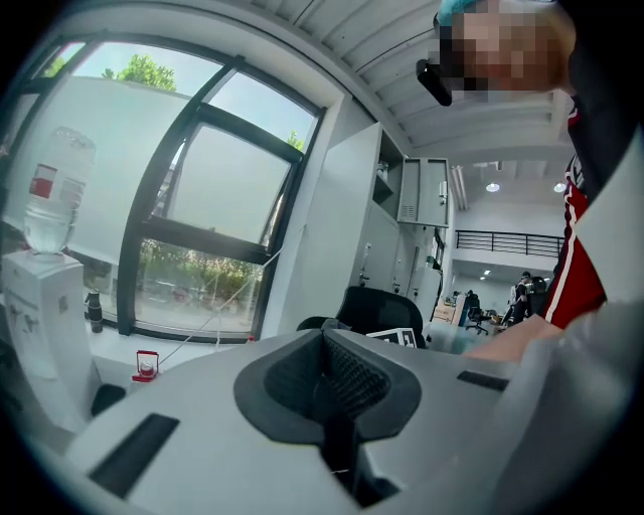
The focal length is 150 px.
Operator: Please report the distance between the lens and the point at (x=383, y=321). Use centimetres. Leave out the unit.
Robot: 48.7
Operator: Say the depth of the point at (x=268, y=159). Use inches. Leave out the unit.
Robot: 42.4
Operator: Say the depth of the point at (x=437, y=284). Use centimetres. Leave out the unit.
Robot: 136.3
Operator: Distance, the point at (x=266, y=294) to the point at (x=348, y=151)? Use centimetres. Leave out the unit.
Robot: 107.4
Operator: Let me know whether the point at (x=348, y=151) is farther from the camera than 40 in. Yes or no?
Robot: No.
